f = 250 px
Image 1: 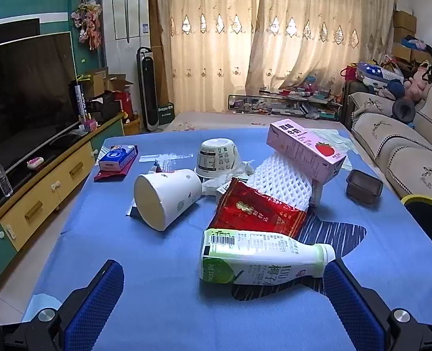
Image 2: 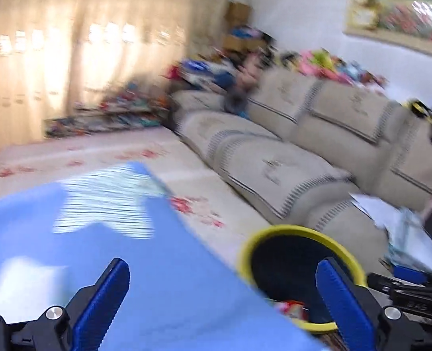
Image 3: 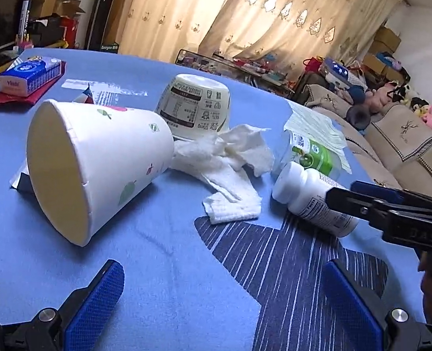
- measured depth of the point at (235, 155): 0.23 m
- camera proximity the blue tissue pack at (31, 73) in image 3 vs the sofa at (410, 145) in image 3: The blue tissue pack
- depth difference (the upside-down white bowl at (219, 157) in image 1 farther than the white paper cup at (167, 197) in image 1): 0.11 m
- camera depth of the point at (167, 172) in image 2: 1.60 m
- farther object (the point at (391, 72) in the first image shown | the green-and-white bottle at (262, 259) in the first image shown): The point at (391, 72) in the first image shown
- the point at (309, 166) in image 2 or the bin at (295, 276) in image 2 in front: The bin at (295, 276) in image 2
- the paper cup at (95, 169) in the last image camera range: 0.11 m
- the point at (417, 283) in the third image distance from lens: 0.22 m
